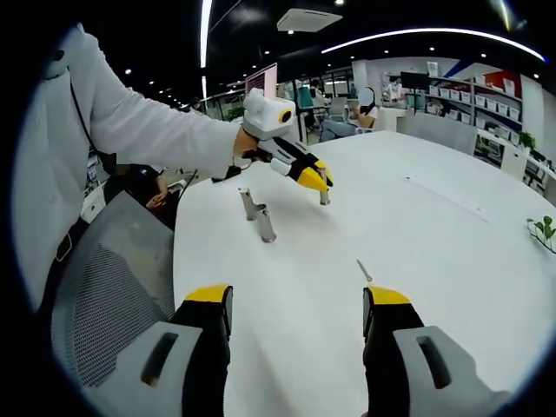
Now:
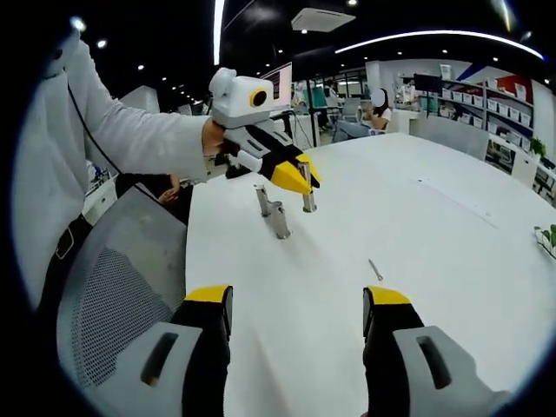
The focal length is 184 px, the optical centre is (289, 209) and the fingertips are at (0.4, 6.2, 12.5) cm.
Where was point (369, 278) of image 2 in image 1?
[359, 279]
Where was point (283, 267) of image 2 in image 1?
[275, 268]
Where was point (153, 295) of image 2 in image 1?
[147, 298]
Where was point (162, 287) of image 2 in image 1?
[154, 289]
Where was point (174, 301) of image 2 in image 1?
[165, 304]
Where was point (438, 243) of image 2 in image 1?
[430, 240]
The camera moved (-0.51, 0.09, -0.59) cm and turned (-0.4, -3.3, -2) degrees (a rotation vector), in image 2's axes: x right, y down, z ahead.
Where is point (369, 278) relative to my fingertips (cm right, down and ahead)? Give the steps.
Same point in image 1: (359, 279)
Lens distortion: too large to triangulate
Estimated depth ≈ 21.7 cm
Right of the camera ≈ 10.6 cm
Down from the camera ≈ 9.1 cm
From the fingertips = (right, down, depth) - fingertips = (10.6, 9.1, 21.7) - (0.4, 6.2, 12.5) = (10.2, 2.9, 9.2) cm
Between the fingers? no
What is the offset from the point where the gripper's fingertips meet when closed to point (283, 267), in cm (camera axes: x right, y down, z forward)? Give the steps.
Same point in image 1: (275, 268)
Lens distortion: small
With the camera's turn undone = (275, 268) rotated by (0.4, 3.3, 2) degrees = (284, 266)
Disparity in x = 284 - 283 = 1 px, too small to triangulate
Estimated depth ≈ 26.0 cm
Right of the camera ≈ -0.8 cm
Down from the camera ≈ 8.4 cm
From the fingertips = (right, down, depth) - fingertips = (-0.8, 8.4, 26.0) - (0.4, 6.2, 12.5) = (-1.2, 2.2, 13.5) cm
Between the fingers? no
